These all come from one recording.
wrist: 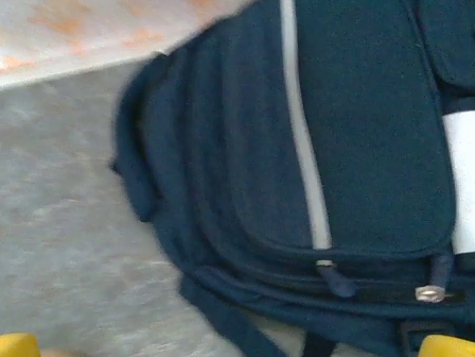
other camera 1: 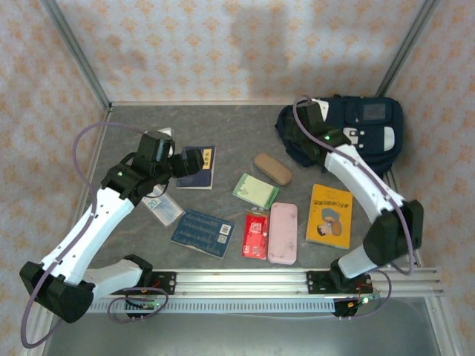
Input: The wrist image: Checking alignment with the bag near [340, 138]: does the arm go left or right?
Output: right
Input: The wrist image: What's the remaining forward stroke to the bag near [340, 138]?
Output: Around 21.9 centimeters to go.
